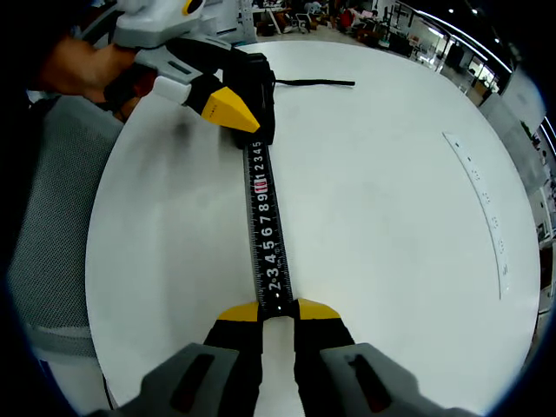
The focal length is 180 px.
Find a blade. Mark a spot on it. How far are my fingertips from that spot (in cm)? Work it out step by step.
Where the fingertips would meet: pixel (285, 297), depth ≈ 12.5 cm
Blade: pixel (262, 225), depth ≈ 13.0 cm
Ahead = object depth - fingertip depth = 13.0 - 12.5 = 0.5 cm
Right of the fingertips ≈ -1.6 cm
Down from the fingertips ≈ -5.4 cm
Straight-line distance = √(ahead² + right² + down²) = √(0.5² + (-1.6)² + (-5.4)²) = 5.7 cm
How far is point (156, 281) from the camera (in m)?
0.132
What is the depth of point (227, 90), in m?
0.121
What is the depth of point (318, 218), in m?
0.150
